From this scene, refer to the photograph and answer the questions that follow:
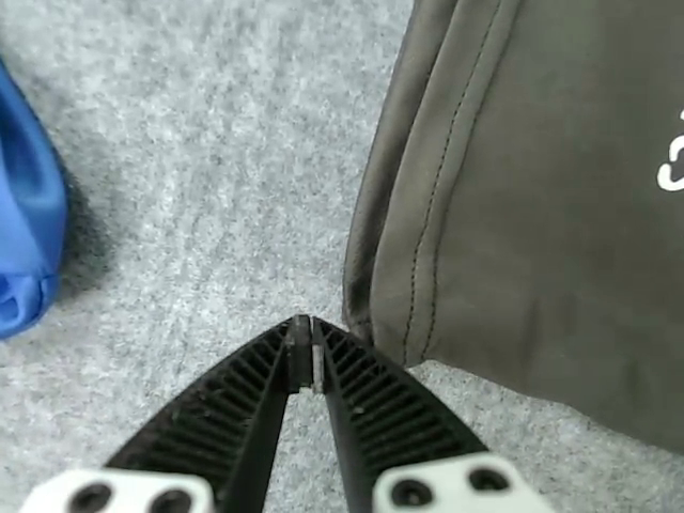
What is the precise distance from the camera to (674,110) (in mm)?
141

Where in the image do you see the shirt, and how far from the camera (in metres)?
[534,191], 0.145 metres

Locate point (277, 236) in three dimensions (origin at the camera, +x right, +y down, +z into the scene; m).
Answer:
(-0.016, -0.004, 0.148)

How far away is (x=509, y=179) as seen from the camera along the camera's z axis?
14.4cm

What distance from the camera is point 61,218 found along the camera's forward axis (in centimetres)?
13.3

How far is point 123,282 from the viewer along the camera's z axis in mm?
151

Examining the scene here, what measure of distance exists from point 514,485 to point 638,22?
131 mm

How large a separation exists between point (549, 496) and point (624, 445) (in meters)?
0.031

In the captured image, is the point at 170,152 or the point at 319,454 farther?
the point at 319,454

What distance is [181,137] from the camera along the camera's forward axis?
141mm

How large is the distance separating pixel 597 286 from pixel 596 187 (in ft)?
0.102

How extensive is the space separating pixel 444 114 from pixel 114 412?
14.1 centimetres

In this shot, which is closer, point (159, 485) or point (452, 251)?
point (159, 485)

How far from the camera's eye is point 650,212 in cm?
14.6

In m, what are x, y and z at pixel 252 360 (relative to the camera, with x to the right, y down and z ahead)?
(-0.018, 0.025, 0.112)

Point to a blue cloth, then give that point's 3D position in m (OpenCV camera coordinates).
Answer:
(21, 234), at (-0.078, -0.004, 0.124)

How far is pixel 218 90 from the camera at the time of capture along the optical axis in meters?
0.138

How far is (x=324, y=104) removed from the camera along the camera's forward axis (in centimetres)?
13.9
